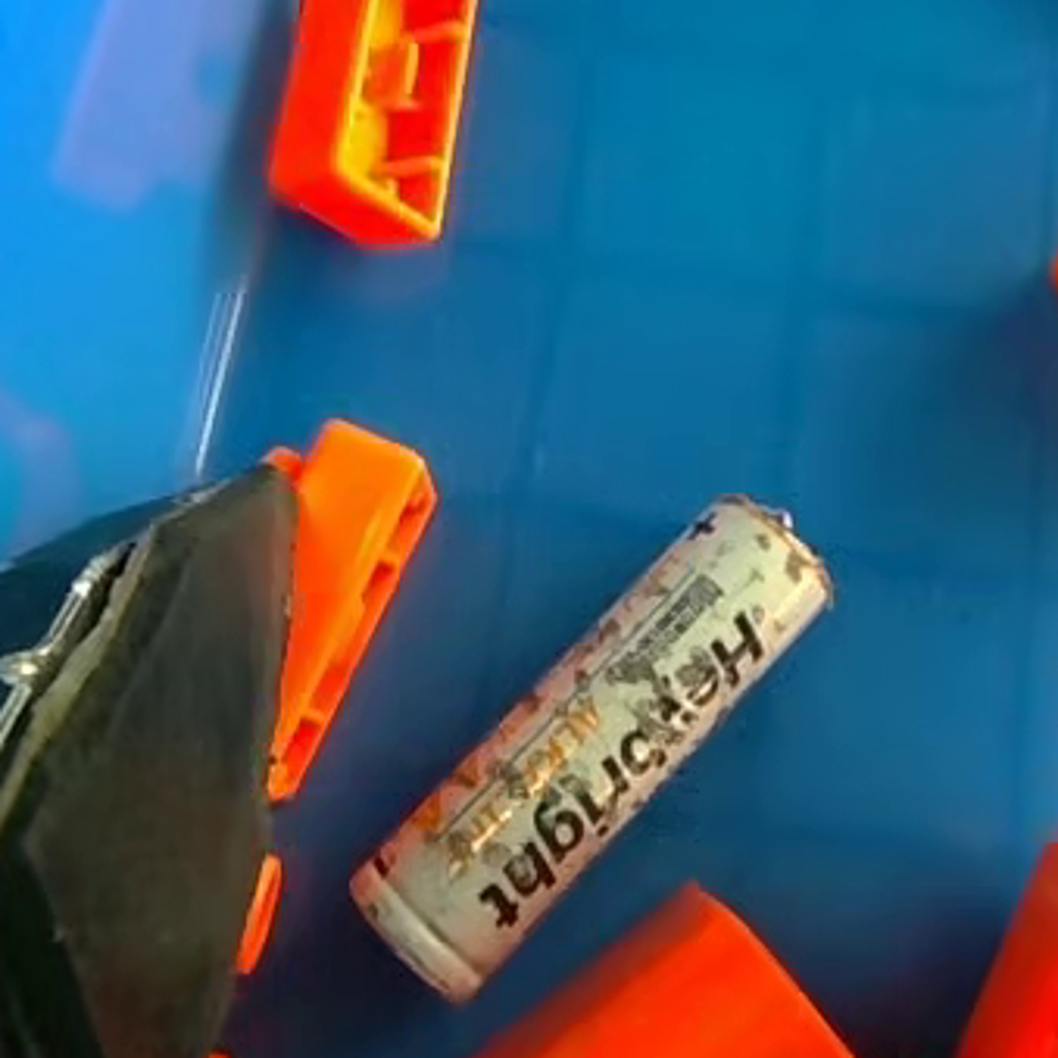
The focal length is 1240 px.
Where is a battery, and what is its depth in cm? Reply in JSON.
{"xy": [644, 688], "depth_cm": 10.3}
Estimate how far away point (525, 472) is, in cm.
11.9
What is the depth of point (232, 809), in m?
0.079
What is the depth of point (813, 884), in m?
0.109
